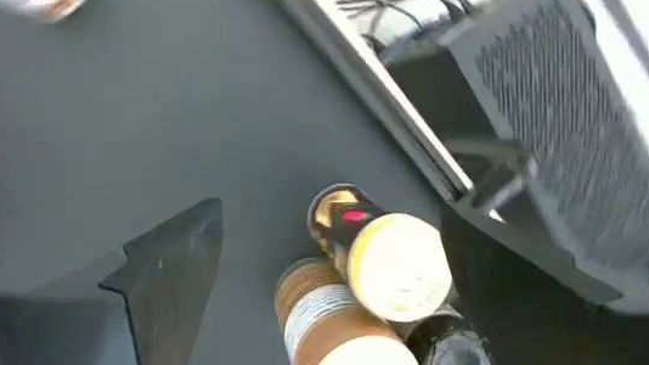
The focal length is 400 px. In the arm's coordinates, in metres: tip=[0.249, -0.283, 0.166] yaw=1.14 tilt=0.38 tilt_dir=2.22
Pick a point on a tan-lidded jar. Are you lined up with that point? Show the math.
Tan-lidded jar: at (337, 335)
Spot straight below the gripper: (270, 167)
Error right in the picture ~ 0.023 m
Error up in the picture ~ -0.076 m
Picture right, in the arm's axes = (cos(yaw), sin(yaw)) = (cos(1.14), sin(1.14)) = (0.418, 0.909)
Picture up, in the arm's axes = (-sin(yaw), cos(yaw)) = (-0.909, 0.418)
Move = error right * picture right + error up * picture up = 0.023 * (0.418, 0.909) + (-0.076) * (-0.909, 0.418) = (0.079, -0.011) m
Goal = tip + move = (0.249, -0.283) + (0.079, -0.011) = (0.328, -0.294) m
Length of the move = sqrt(0.079**2 + (-0.011)**2) = 0.080 m
Lined up (within 0.02 m)? 0.080 >= 0.02, so no
